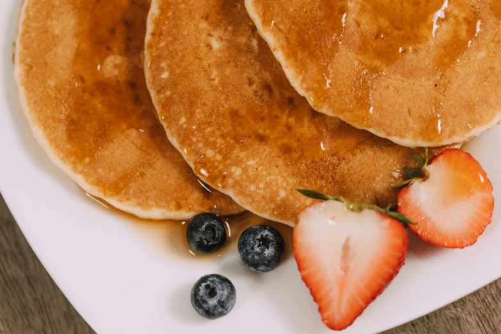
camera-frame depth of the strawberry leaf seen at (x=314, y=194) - 187 mm
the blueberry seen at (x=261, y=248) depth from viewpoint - 206 mm
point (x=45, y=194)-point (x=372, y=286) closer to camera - point (x=372, y=286)
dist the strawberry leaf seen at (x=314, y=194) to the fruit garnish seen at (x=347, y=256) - 22 mm
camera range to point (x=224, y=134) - 208 mm
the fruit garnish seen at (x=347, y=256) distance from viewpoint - 187 mm
